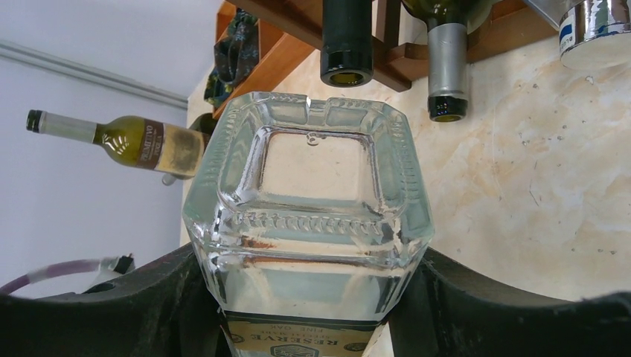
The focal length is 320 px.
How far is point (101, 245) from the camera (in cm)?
70.5
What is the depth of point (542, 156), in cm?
21.8
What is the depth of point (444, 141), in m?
0.277
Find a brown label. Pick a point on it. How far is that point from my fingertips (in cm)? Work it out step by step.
Where the fingertips would meet: pixel (307, 225), depth: about 14.9 cm
Brown label: pixel (152, 141), depth: about 44.7 cm
Ahead = object depth - fingertip depth = 44.7 - 14.9 = 29.8 cm
Right of the fingertips: about -22.5 cm
Down from the fingertips: about -7.5 cm
Straight-line distance = sqrt(ahead^2 + right^2 + down^2) = sqrt(29.8^2 + (-22.5)^2 + (-7.5)^2) = 38.1 cm
